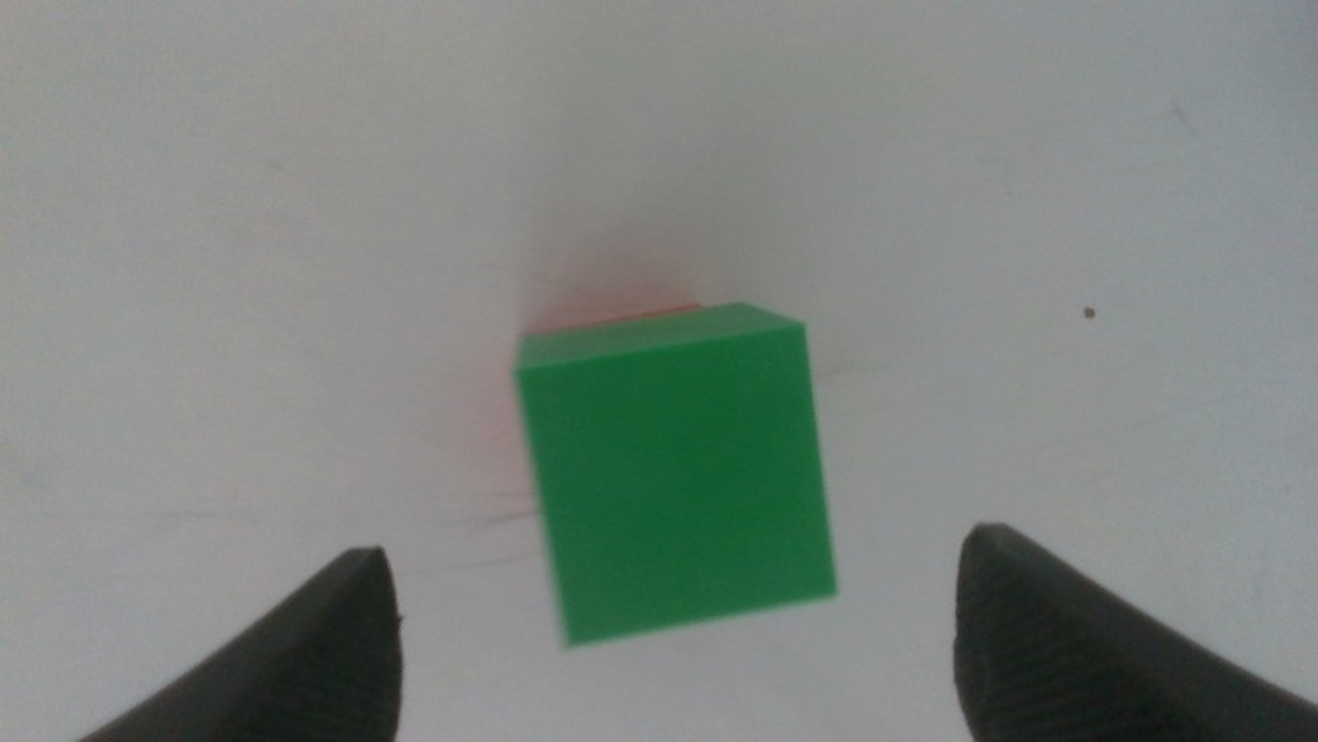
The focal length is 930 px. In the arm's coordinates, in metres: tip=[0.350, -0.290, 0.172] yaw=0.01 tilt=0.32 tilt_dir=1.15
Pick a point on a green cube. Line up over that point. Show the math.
Green cube: at (678, 475)
Spot straight below the gripper: (661, 527)
Gap right in the image ≈ 0.003 m
Gap up in the image ≈ 0.009 m
Image right, in the arm's axes = (cos(yaw), sin(yaw)) = (cos(0.01), sin(0.01)) = (1.000, 0.010)
Image up, in the arm's axes = (-sin(yaw), cos(yaw)) = (-0.010, 1.000)
Move = gap right · image right + gap up · image up = 0.003 · (1.000, 0.010) + 0.009 · (-0.010, 1.000) = (0.003, 0.009) m
New position = tip + move = (0.350, -0.290) + (0.003, 0.009) = (0.353, -0.281) m
Distance to move = √(0.003² + 0.009²) = 0.009 m
Lined up already (within 0.02 m)? 0.009 < 0.02, so yes
